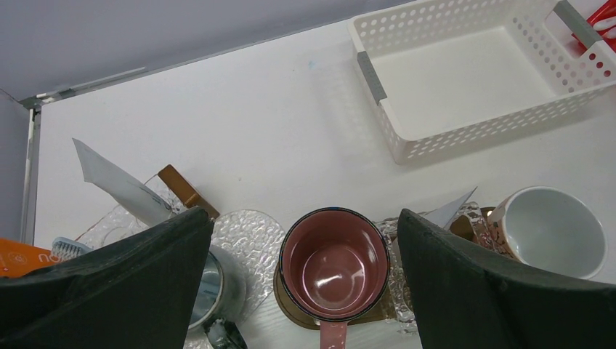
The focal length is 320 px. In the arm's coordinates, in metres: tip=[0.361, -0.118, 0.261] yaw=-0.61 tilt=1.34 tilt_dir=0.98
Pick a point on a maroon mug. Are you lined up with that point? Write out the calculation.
Maroon mug: at (334, 262)
Spot straight below the gripper: (321, 276)
Gap right in the picture: about 0.014 m
Gap up in the picture: about 0.016 m
Picture right, in the arm's axes = (cos(yaw), sin(yaw)) = (cos(-0.61), sin(-0.61)) = (0.820, -0.573)
Picture up, in the arm's axes = (-sin(yaw), cos(yaw)) = (0.573, 0.820)
Move = gap right * picture right + gap up * picture up = 0.014 * (0.820, -0.573) + 0.016 * (0.573, 0.820) = (0.021, 0.005) m
Goal = tip + move = (0.361, -0.118) + (0.021, 0.005) = (0.382, -0.113) m
Distance to move = sqrt(0.021^2 + 0.005^2) = 0.022 m
Lined up (within 0.02 m)? 0.022 >= 0.02, so no
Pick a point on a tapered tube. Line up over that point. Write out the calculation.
Tapered tube: at (120, 185)
Spot straight below the gripper: (321, 276)
Gap right in the picture: about -0.172 m
Gap up in the picture: about 0.061 m
Picture right, in the arm's axes = (cos(yaw), sin(yaw)) = (cos(-0.61), sin(-0.61)) = (0.820, -0.573)
Picture up, in the arm's axes = (-sin(yaw), cos(yaw)) = (0.573, 0.820)
Move = gap right * picture right + gap up * picture up = -0.172 * (0.820, -0.573) + 0.061 * (0.573, 0.820) = (-0.106, 0.149) m
Goal = tip + move = (0.361, -0.118) + (-0.106, 0.149) = (0.255, 0.031) m
Distance to move = sqrt((-0.106)^2 + 0.149^2) = 0.183 m
Lined up before the move (within 0.02 m)? 0.183 >= 0.02, so no
